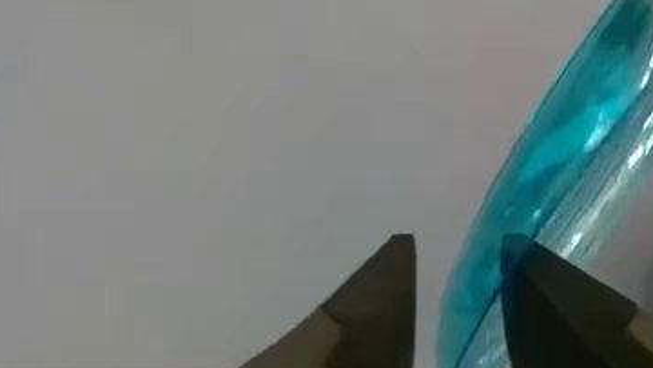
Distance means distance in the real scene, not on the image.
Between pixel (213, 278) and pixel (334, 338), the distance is 14.4 centimeters.
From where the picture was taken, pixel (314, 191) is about 24.0 centimeters away.
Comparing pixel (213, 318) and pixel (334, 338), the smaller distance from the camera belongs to pixel (334, 338).
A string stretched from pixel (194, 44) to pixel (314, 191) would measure 8.1 centimeters.
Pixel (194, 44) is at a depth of 25.4 centimeters.
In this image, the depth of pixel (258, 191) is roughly 23.0 centimeters.
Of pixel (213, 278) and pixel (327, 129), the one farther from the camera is pixel (327, 129).
